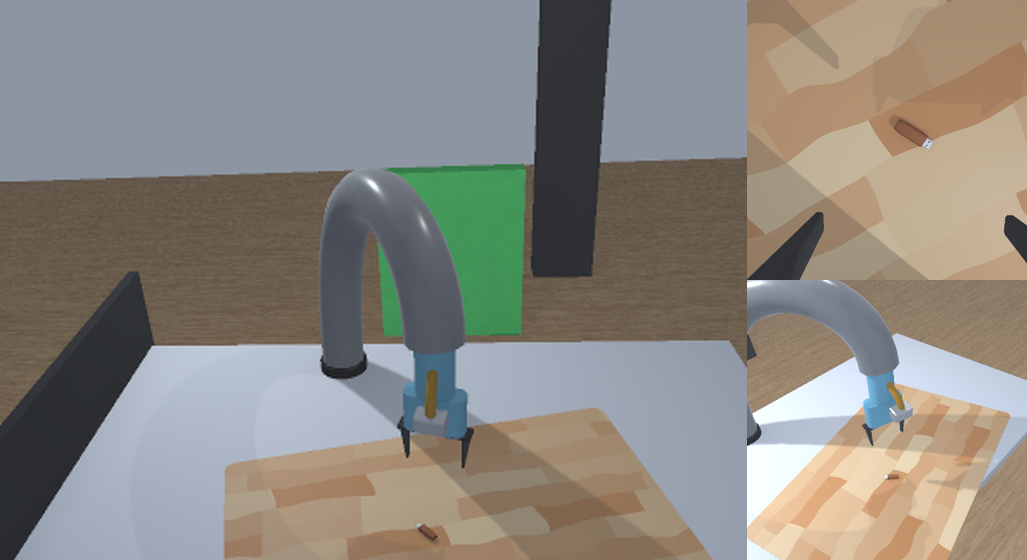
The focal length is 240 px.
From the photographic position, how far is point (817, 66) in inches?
7.82

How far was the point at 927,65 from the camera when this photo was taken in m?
0.197

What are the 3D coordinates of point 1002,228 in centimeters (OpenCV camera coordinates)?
(10.8, 8.2, 22.0)

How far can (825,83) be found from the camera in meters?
0.201

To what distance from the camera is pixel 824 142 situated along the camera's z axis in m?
0.209

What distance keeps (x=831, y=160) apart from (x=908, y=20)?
0.133 m

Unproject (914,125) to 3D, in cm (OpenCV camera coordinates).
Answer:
(2.4, -1.2, 20.6)

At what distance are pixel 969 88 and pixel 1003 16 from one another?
0.062m

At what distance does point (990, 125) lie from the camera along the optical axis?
0.672 feet

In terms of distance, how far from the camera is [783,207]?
21.9cm

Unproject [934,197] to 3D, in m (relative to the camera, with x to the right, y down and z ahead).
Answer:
(0.043, 0.052, 0.216)

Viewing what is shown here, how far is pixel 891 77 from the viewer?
7.85 inches

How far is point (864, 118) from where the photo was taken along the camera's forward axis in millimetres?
205

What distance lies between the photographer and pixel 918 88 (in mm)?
201
